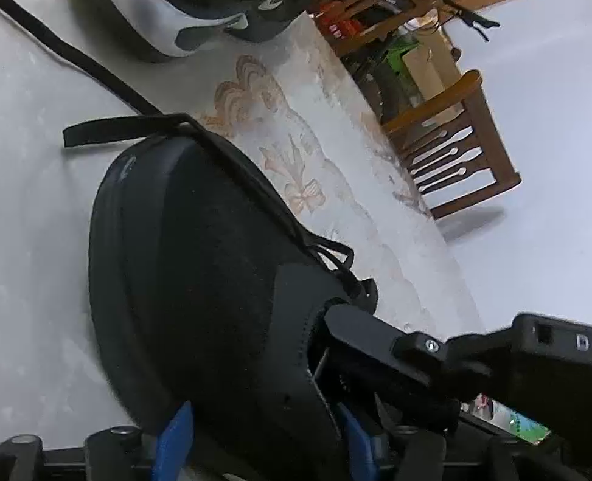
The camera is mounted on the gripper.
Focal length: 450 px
nearer the camera? the spot at pixel 309,134 or the spot at pixel 125,480

the spot at pixel 125,480

What's the 3D distance the black shoe seen at 193,282 to the spot at pixel 407,394? No need to be exact. Don't use digits.

eight centimetres

